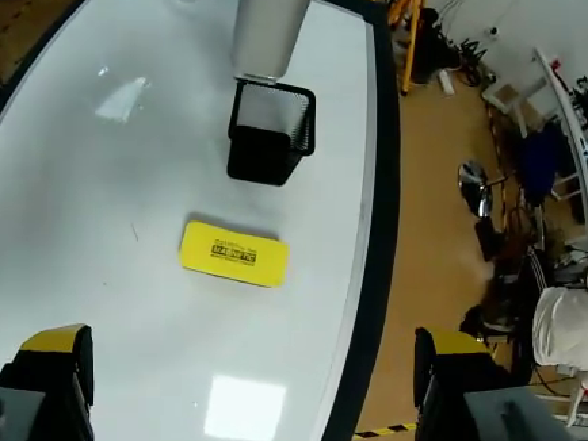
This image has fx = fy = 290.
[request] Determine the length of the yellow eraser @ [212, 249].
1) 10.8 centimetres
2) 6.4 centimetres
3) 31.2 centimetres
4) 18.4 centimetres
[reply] 1)
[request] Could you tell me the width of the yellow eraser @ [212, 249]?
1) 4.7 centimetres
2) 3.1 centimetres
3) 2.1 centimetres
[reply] 1)
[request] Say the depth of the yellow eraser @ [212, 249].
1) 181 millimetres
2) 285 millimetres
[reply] 2)
